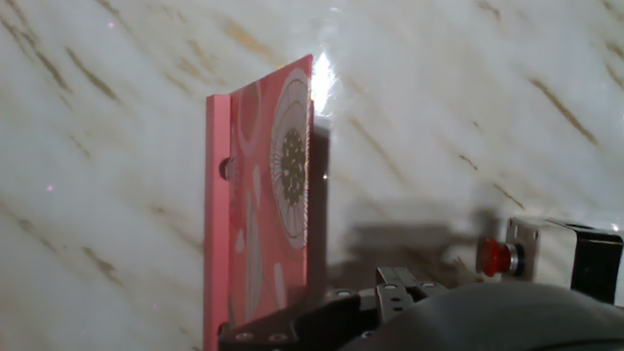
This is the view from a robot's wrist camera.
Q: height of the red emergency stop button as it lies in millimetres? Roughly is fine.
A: 50
